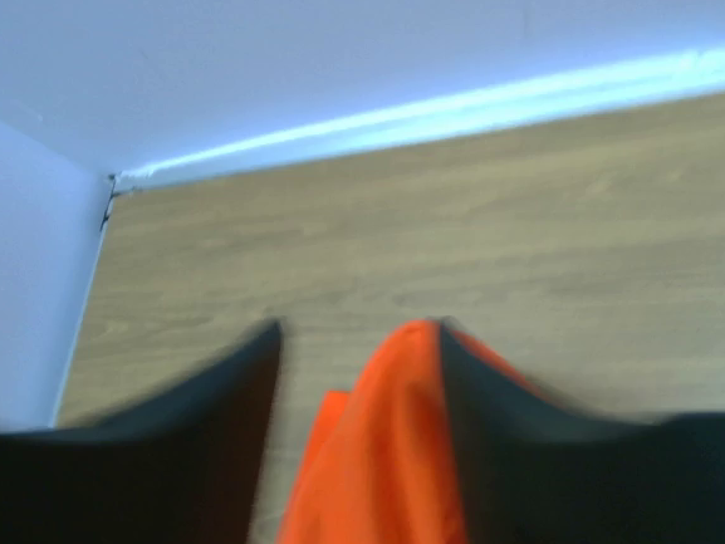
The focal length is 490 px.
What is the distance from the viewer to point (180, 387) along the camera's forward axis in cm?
9.3

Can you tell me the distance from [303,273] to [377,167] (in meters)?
0.112

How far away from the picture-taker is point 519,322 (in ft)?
1.094

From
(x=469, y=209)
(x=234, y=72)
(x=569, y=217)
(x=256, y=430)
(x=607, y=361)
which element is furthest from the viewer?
(x=234, y=72)

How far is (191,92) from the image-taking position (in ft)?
1.456

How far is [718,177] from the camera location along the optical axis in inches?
12.16

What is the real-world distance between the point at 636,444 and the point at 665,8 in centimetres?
37.8

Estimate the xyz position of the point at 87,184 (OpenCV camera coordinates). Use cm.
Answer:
(-33.2, -10.6, 59.8)

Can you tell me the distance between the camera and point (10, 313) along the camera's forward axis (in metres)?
0.512

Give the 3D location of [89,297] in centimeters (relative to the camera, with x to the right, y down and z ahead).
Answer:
(-29.3, 2.7, 53.4)

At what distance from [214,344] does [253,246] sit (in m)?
0.095

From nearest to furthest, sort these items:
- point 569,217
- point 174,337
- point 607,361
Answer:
point 607,361, point 569,217, point 174,337

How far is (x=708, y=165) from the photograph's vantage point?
31.4 cm

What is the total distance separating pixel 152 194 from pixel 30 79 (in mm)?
149

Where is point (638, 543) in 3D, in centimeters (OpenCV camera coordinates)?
(2.2, 2.1, 3.7)

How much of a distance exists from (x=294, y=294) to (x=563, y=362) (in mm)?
219

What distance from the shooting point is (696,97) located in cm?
33.1

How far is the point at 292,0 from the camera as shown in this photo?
0.338 meters

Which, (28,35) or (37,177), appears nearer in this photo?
(28,35)

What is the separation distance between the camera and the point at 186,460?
71mm

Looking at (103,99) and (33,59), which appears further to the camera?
(103,99)

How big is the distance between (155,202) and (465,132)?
341mm
